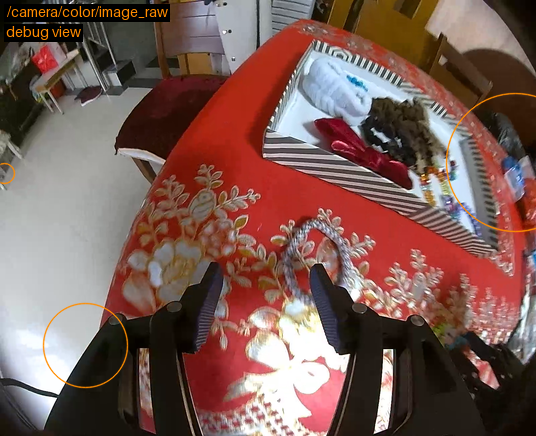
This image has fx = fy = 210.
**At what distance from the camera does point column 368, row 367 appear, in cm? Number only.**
4.7

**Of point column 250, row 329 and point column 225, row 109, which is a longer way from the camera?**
point column 225, row 109

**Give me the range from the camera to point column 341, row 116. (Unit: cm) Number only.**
18.7

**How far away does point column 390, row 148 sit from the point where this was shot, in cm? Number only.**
16.9

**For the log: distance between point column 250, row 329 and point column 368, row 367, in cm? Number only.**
9.7

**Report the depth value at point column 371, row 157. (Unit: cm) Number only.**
15.8

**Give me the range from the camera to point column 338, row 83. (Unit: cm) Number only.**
16.0

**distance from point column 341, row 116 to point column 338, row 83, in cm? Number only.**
3.8

